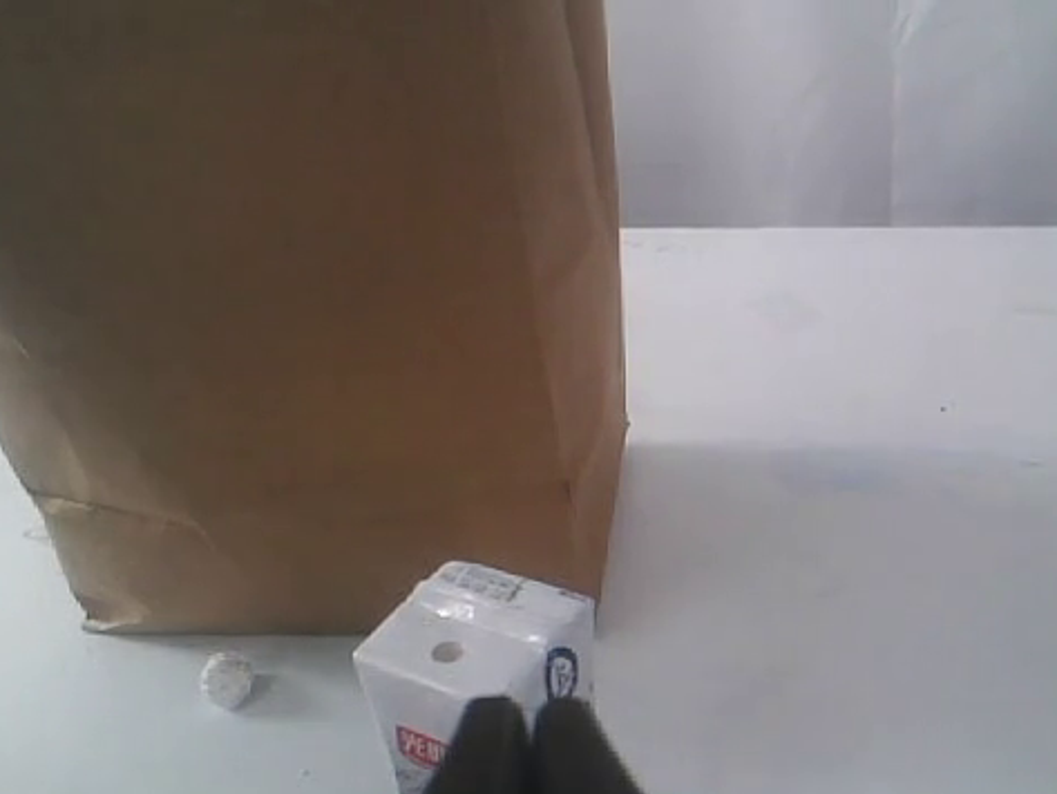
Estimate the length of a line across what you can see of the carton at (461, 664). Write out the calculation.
Physical span ≈ 5.8 cm
Edge pixels: (375, 716), (577, 596)
Span in pixels = √((577 − 375)² + (716 − 596)²) = 235 px
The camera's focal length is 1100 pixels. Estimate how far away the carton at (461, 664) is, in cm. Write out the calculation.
Distance from the camera = focal length × physical span / span in pixels = 1100 × 5.8 / 235 = 27.1 cm
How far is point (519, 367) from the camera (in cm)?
33.7
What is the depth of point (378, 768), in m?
0.37
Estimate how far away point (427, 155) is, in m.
0.29
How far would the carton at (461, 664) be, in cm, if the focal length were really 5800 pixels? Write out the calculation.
Distance from the camera = focal length × physical span / span in pixels = 5800 × 5.8 / 235 = 143.1 cm
